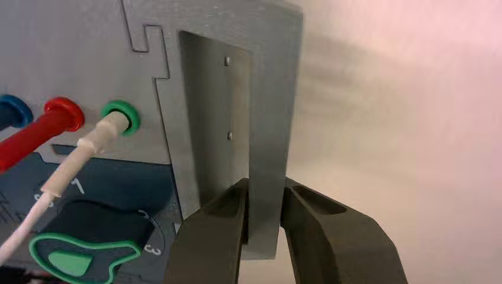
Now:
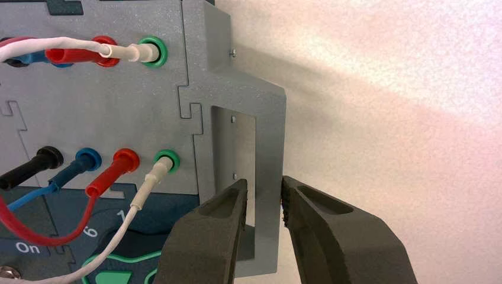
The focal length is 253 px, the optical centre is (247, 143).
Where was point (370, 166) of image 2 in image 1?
[417, 61]
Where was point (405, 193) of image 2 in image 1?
[468, 100]
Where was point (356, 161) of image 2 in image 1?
[394, 54]
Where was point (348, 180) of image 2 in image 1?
[381, 86]
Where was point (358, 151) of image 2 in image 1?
[398, 38]
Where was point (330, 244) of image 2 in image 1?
on the gripper
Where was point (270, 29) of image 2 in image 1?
out of view
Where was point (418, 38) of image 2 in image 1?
out of view
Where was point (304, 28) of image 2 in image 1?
out of view
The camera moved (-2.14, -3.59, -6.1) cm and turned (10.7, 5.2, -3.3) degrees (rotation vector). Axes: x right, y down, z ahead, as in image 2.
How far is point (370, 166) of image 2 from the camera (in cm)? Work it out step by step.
Same point in image 1: (417, 61)
Lens distortion: small
With the camera's turn undone = (417, 61) rotated by (-10.7, -5.2, 3.3) degrees = (383, 122)
Parallax in y = 122 - 166 = -44 px
Pixels from centre = 122 - 143 = -21 px
Depth = (focal length × move down - pixels from centre × move ahead) / parallax = (253 × (-3.59) - (-21) × (-6.1)) / (-44) = (-908.27 - 128.1) / (-44) = -1036.37 / (-44) = 23.6 cm
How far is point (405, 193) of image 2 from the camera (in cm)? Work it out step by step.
Same point in image 1: (468, 100)
Lens distortion: small
With the camera's turn undone = (468, 100) rotated by (-10.7, -5.2, 3.3) degrees = (429, 160)
Parallax in y = 160 - 193 = -33 px
Pixels from centre = 160 - 143 = 17 px
Depth = (focal length × move down - pixels from centre × move ahead) / parallax = (253 × (-3.59) - 17 × (-6.1)) / (-33) = (-908.27 - (-103.7)) / (-33) = -804.57 / (-33) = 24.4 cm
